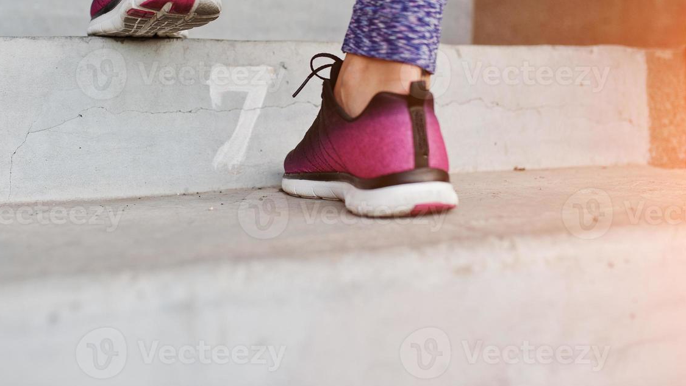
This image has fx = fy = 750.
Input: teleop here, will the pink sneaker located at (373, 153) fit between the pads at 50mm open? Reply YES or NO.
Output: NO
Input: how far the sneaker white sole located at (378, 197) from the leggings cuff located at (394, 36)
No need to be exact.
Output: 137mm
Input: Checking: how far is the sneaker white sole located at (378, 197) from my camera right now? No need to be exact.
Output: 635mm
